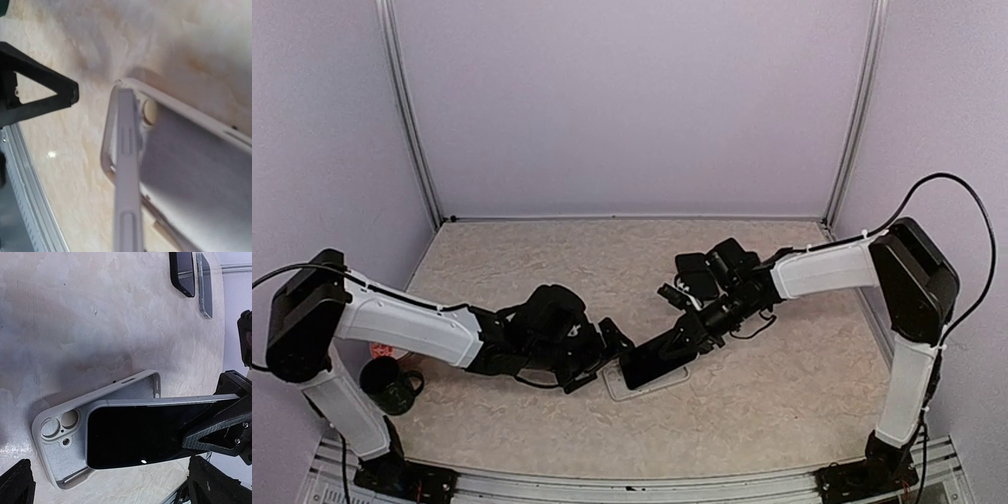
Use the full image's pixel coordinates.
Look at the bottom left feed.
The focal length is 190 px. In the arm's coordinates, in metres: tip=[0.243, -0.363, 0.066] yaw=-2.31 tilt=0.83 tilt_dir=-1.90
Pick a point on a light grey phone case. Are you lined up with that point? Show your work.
Light grey phone case: at (58, 433)
Where the gripper would land if lowered straight down: (55, 436)
Error right in the image ≈ 0.002 m
Error up in the image ≈ 0.002 m
Image right, in the arm's axes = (cos(yaw), sin(yaw)) = (cos(-2.31), sin(-2.31)) = (-0.674, -0.739)
Image up, in the arm's axes = (-sin(yaw), cos(yaw)) = (0.739, -0.674)
Move = error right · image right + error up · image up = 0.002 · (-0.674, -0.739) + 0.002 · (0.739, -0.674) = (0.000, -0.003) m
New position = tip + move = (0.243, -0.363) + (0.000, -0.003) = (0.243, -0.366) m
Distance to move = √(0.000² + (-0.003)²) = 0.003 m
Lined up (within 0.02 m)? 0.003 < 0.02, so yes
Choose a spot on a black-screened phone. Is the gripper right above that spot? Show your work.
Black-screened phone: at (149, 430)
Where the gripper would land if lowered straight down: (55, 436)
Error right in the image ≈ 0.051 m
Error up in the image ≈ 0.003 m
Image right, in the arm's axes = (cos(yaw), sin(yaw)) = (cos(-2.31), sin(-2.31)) = (-0.674, -0.739)
Image up, in the arm's axes = (-sin(yaw), cos(yaw)) = (0.739, -0.674)
Move = error right · image right + error up · image up = 0.051 · (-0.674, -0.739) + 0.003 · (0.739, -0.674) = (-0.032, -0.040) m
New position = tip + move = (0.243, -0.363) + (-0.032, -0.040) = (0.211, -0.403) m
Distance to move = √((-0.032)² + (-0.040)²) = 0.051 m
Lined up (within 0.02 m)? 0.051 ≥ 0.02, so no
